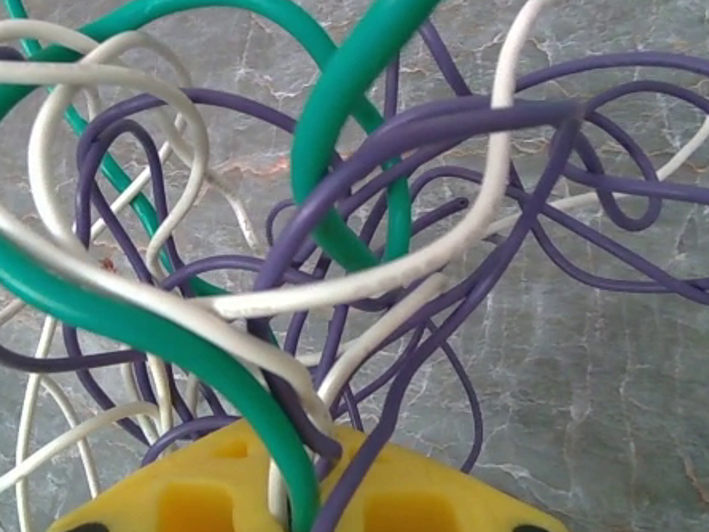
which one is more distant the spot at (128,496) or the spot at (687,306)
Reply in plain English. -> The spot at (687,306) is further away.
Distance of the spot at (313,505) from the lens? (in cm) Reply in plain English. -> It's roughly 6.3 centimetres from the lens.
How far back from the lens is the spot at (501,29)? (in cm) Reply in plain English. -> Its depth is about 19.9 centimetres.
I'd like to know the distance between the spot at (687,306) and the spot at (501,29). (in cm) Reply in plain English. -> Straight line: 10.1 centimetres.
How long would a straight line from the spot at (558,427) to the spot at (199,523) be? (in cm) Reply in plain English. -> approx 11.4 centimetres
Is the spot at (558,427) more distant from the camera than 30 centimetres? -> No
